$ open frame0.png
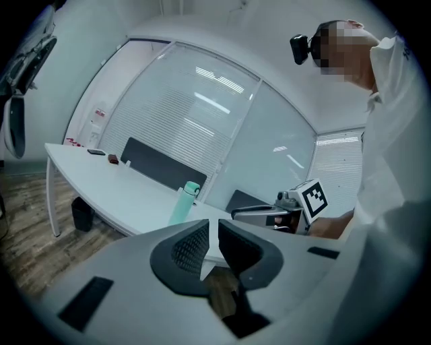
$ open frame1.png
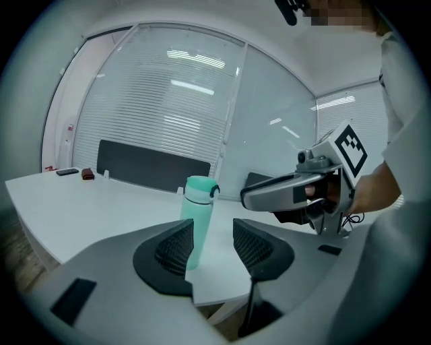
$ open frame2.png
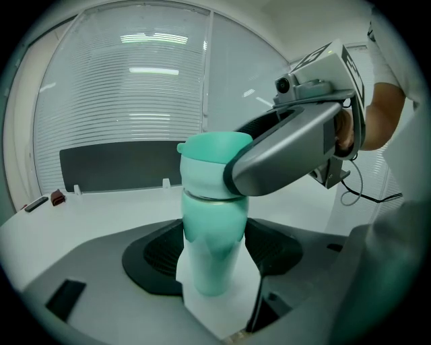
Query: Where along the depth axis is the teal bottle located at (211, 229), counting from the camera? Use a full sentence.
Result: Measured from the camera, the teal bottle located at (211, 229) is 68 mm away.
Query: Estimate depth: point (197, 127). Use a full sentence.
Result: The estimated depth of point (197, 127) from the camera is 568 mm.
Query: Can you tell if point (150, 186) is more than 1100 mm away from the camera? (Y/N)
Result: N
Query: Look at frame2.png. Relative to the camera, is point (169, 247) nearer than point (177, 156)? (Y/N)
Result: Y
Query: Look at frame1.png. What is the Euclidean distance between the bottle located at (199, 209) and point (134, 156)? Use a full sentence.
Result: The 3D distance between the bottle located at (199, 209) and point (134, 156) comes to 637 mm.
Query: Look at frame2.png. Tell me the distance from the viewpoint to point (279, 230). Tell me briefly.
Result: Along the camera's viewing axis, point (279, 230) is 58 mm out.
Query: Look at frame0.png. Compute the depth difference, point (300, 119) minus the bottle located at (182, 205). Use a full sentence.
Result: The range offset of point (300, 119) beyond the bottle located at (182, 205) is 769 mm.
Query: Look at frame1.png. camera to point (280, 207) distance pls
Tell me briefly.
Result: The scene depth at point (280, 207) is 94 mm.
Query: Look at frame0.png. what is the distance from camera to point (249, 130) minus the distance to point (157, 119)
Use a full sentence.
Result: The distance from the camera to point (249, 130) minus the distance to point (157, 119) comes out to 183 mm.
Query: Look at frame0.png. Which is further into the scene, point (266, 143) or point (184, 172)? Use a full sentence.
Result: Of point (266, 143) and point (184, 172), the more distant from the viewpoint is point (266, 143).
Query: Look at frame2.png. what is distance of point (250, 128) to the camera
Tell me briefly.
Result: In camera coordinates, point (250, 128) has a depth of 112 mm.
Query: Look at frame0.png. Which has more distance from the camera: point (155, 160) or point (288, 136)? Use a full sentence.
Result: When point (288, 136) and point (155, 160) are compared by camera distance, the farther is point (288, 136).
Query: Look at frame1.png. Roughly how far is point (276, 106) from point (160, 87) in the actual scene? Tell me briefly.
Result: The distance from point (276, 106) to point (160, 87) is 1017 mm.
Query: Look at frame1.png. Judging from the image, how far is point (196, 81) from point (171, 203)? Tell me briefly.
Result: Going straight from point (196, 81) to point (171, 203) covers 860 mm.
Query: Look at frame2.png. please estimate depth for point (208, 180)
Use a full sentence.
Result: From where the picture was taken, point (208, 180) is about 64 mm away.
